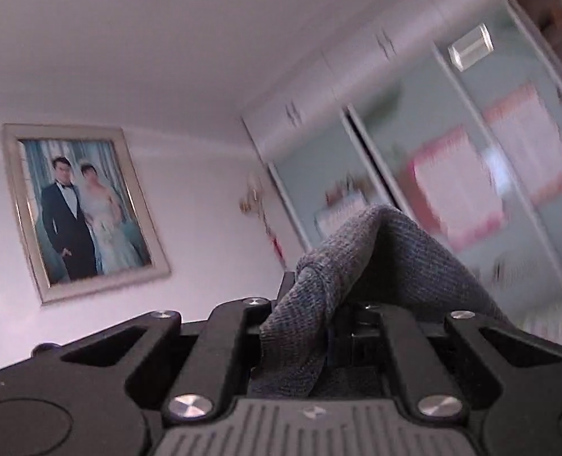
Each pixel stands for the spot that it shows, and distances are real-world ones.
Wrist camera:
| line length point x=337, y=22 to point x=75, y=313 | 2279mm. |
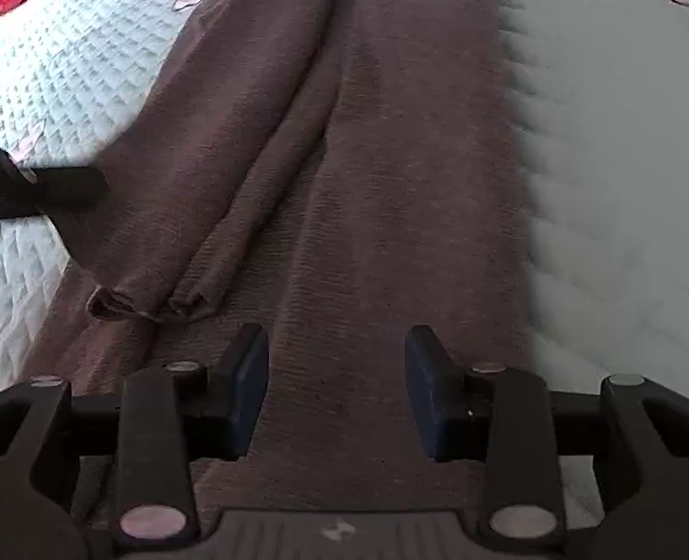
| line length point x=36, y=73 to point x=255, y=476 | 633mm. |
